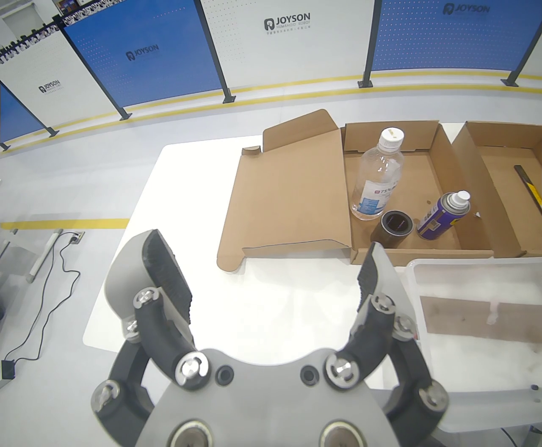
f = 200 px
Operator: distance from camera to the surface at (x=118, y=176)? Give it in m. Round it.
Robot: 1.94 m or so.
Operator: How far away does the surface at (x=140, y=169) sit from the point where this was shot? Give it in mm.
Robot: That's 1926 mm.
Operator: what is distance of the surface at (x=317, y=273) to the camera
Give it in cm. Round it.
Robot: I'd estimate 39 cm.
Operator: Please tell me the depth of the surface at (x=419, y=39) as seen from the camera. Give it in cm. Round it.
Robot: 162 cm or so.
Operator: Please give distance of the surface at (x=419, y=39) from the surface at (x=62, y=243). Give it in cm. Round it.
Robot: Just about 361 cm.
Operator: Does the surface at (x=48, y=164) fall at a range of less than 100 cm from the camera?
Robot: nope
